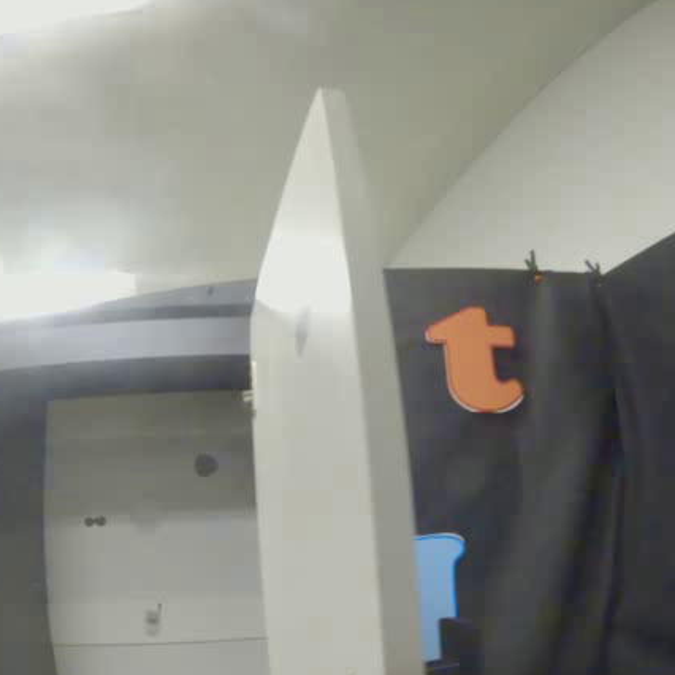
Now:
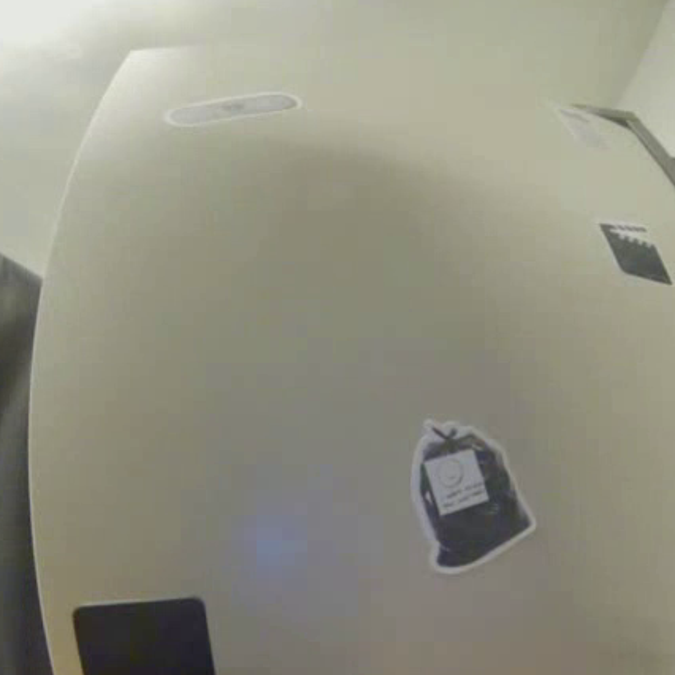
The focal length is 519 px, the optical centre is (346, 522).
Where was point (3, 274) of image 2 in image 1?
out of view
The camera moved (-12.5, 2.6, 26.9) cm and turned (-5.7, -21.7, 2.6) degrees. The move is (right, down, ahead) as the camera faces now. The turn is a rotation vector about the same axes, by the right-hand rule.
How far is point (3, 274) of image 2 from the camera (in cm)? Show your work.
Same point in image 1: out of view, so can't triangulate
Depth by eye ≈ 71.1 cm
